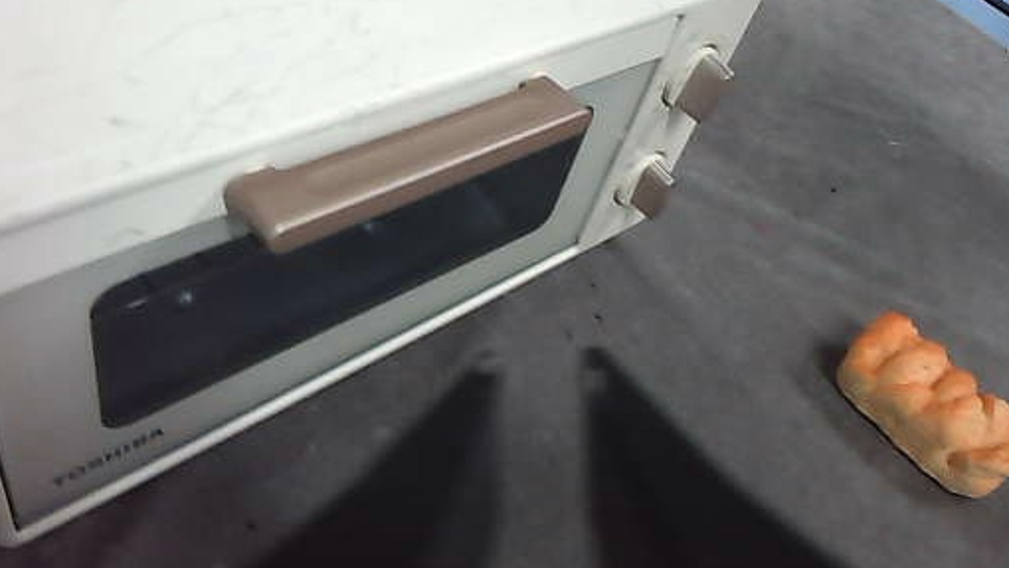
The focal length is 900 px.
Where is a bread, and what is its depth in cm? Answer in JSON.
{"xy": [938, 404], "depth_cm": 48.9}
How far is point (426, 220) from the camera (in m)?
0.402
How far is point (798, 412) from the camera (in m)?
0.519
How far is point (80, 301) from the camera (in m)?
0.272
